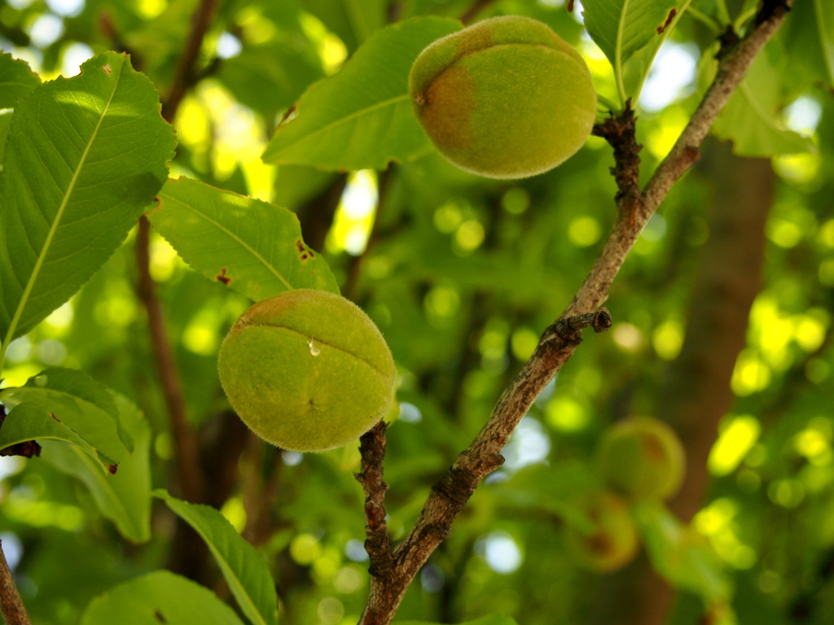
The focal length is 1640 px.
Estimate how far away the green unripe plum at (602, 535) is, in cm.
77.8
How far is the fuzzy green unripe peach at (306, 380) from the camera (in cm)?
38.7
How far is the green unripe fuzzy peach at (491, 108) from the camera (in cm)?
41.3
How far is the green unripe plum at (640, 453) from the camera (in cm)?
76.4
